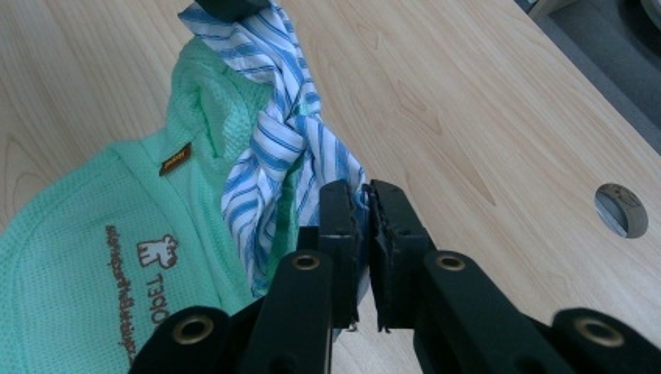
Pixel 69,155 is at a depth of 0.23 m.
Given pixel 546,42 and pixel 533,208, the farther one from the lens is pixel 546,42.
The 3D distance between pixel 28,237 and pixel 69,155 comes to 0.06 m.
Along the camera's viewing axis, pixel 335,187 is 0.09 m out.
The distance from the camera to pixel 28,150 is 0.22 m.
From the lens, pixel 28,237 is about 0.20 m away.
